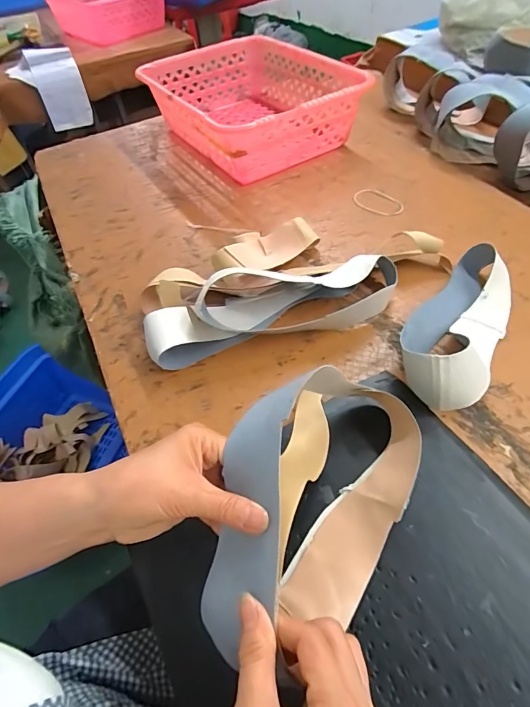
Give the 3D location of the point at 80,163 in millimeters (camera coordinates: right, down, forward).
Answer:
(-382, -393, 814)

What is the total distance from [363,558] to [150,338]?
0.317 metres

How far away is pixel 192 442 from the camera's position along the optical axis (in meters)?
0.291

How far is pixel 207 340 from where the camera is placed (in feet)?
1.579

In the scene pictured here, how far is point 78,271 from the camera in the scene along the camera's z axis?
23.89 inches

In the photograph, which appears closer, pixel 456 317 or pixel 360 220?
pixel 456 317

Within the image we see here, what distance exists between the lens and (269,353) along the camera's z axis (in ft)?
1.592

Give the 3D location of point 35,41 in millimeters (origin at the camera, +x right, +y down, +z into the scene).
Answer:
(-714, -968, 1220)

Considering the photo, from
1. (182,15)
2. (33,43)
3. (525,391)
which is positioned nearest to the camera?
(525,391)

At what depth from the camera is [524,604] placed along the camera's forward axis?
293 millimetres

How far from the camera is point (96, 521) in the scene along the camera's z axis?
0.266 metres

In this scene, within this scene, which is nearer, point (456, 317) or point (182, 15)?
point (456, 317)

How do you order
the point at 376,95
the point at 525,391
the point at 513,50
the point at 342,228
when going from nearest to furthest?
the point at 525,391, the point at 342,228, the point at 513,50, the point at 376,95

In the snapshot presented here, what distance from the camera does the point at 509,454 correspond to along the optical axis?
15.12 inches

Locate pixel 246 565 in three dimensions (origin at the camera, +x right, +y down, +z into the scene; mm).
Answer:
(-13, 151, 280)

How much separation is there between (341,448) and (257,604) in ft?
0.586

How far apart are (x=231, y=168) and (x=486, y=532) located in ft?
2.225

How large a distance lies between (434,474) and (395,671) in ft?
0.496

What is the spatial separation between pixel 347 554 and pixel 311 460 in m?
0.079

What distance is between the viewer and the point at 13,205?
0.749 m

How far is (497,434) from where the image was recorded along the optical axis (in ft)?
1.303

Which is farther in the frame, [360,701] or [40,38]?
[40,38]

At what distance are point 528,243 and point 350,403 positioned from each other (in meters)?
0.390
